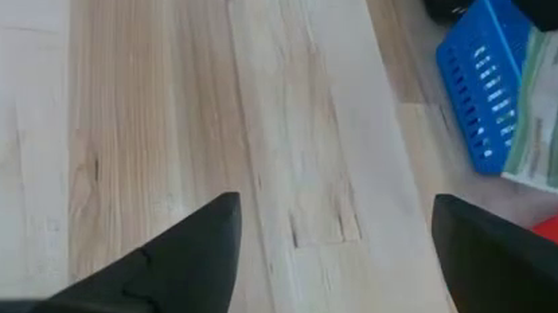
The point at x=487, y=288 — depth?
0.081 m
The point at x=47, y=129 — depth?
0.177 m
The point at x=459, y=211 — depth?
0.093 m
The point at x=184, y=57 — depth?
0.214 m
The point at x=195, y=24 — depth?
0.223 m
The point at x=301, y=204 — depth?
0.213 m
